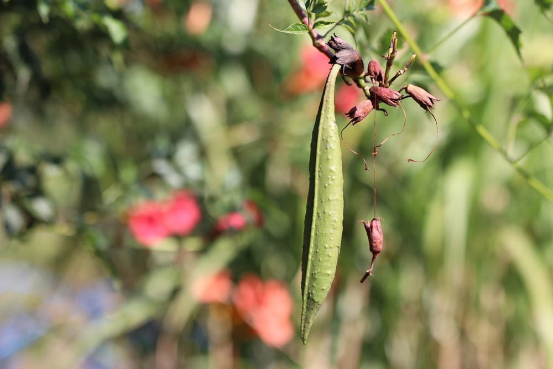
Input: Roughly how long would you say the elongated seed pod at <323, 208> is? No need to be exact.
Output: Estimated 6 inches.
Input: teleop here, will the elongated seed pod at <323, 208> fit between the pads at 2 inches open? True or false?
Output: true
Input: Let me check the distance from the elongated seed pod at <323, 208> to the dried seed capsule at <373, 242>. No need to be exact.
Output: Just about 2 inches.
